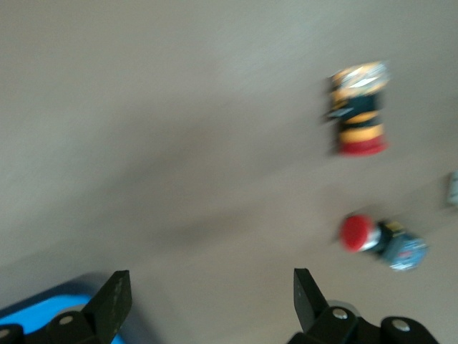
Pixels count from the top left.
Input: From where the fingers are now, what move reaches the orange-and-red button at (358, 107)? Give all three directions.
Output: 12.2 centimetres to the right, 10.7 centimetres up and 8.5 centimetres forward.
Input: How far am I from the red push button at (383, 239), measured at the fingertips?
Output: 20.5 centimetres.
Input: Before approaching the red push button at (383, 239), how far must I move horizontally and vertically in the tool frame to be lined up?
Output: 16.9 centimetres to the right and 2.2 centimetres down.
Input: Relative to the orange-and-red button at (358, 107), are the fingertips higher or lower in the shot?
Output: Lower.
